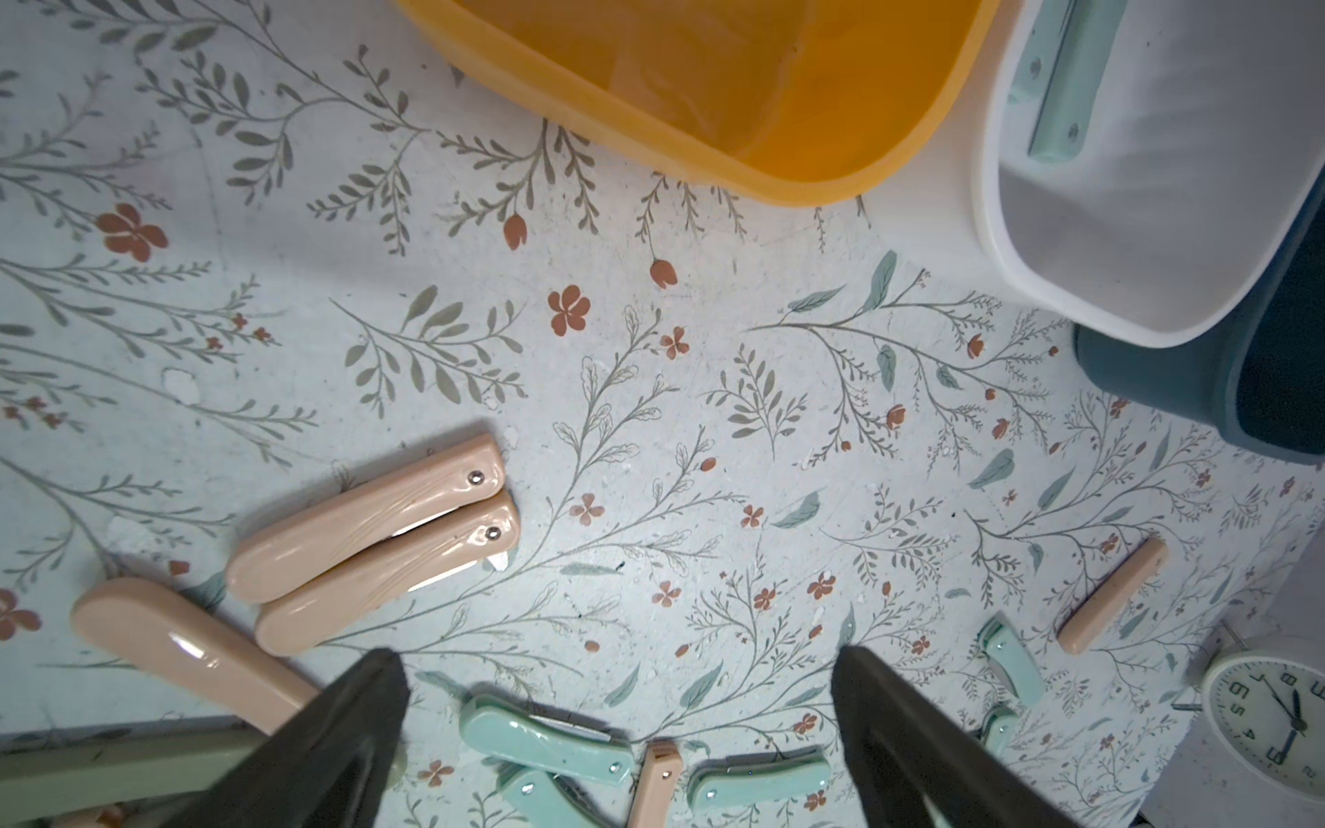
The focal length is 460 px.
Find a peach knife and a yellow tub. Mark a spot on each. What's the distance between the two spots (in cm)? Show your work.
Peach knife: at (453, 478), depth ≈ 17.3 cm
Yellow tub: at (775, 99), depth ≈ 17.0 cm
Difference across the image ≈ 17.7 cm
Depth difference = 17.3 − 17.0 = 0.3 cm
Straight-line distance = √(difference across the image² + depth difference²) = √(17.7² + 0.3²) = 17.7 cm
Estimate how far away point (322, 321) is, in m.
0.151
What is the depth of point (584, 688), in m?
0.229
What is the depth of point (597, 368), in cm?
18.2
